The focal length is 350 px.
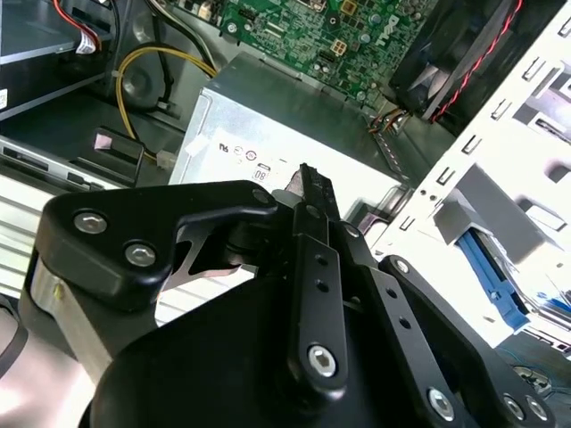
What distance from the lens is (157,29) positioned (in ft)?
1.030

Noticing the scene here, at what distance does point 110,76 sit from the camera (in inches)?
12.88

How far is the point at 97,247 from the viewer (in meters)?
0.071

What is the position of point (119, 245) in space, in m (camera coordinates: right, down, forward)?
(-0.034, 0.007, 0.074)

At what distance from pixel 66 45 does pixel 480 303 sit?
1.820 ft

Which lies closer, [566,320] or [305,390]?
[305,390]

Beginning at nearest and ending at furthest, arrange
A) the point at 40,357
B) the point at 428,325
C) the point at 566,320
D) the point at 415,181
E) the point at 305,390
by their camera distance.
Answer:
1. the point at 305,390
2. the point at 428,325
3. the point at 415,181
4. the point at 566,320
5. the point at 40,357

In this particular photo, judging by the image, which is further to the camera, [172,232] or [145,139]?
[145,139]

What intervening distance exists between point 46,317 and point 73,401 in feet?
1.344

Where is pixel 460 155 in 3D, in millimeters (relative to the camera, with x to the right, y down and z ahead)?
(99, -32, 196)

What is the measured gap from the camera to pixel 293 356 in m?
0.062

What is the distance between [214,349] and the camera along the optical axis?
6.5cm

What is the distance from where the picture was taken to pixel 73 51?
265mm

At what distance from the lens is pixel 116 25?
1.008ft

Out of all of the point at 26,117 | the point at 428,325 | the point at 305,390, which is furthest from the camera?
the point at 26,117

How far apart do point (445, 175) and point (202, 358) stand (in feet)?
0.603

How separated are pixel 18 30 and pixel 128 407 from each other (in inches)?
10.98

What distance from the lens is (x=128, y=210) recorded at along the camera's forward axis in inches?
3.30

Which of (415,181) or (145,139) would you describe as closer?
(415,181)

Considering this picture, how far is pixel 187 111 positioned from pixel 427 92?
0.231 m

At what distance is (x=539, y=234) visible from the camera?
26.6cm

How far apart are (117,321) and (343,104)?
0.307 metres

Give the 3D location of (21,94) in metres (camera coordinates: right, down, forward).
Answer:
(-0.172, -0.077, 0.229)
